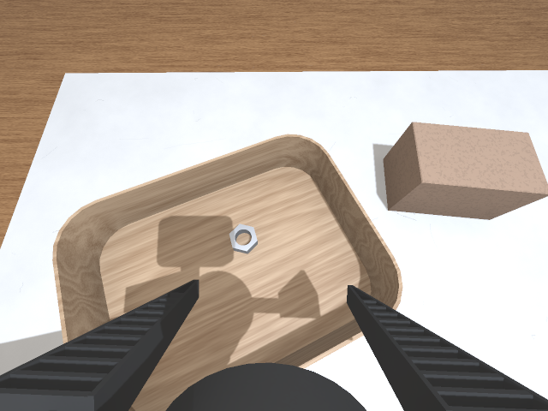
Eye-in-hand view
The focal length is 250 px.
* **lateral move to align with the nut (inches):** 1.4 to the left
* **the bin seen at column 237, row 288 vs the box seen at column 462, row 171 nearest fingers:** bin
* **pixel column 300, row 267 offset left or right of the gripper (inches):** 1.0 to the right
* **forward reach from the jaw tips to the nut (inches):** 3.8
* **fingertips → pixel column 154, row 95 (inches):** 12.5
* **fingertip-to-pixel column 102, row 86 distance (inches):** 14.6
